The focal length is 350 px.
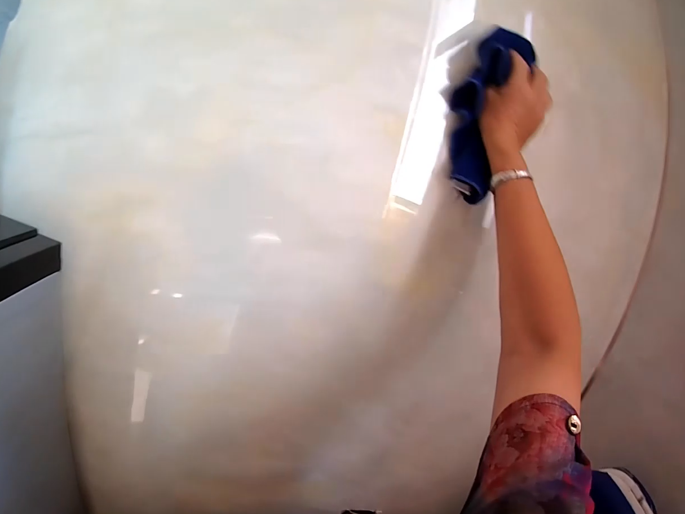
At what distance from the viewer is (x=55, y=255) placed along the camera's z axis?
11.83 inches

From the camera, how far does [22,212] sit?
0.319 metres

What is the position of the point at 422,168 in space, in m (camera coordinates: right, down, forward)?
(0.096, -0.100, 0.389)

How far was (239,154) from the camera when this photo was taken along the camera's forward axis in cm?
35.7

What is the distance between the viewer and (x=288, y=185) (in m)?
0.372

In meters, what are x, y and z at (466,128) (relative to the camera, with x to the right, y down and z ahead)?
(0.145, -0.141, 0.355)

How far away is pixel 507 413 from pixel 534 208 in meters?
0.184

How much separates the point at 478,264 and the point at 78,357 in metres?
0.591

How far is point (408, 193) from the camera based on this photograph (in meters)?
0.393

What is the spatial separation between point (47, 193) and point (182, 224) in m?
0.204

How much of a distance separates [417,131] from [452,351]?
0.299 meters

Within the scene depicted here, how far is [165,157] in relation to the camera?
0.345 meters

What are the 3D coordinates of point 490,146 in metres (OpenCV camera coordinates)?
(0.165, -0.116, 0.339)

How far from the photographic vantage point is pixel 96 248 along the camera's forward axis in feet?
1.179

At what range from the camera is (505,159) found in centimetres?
33.3

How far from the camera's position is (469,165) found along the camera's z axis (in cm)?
36.0
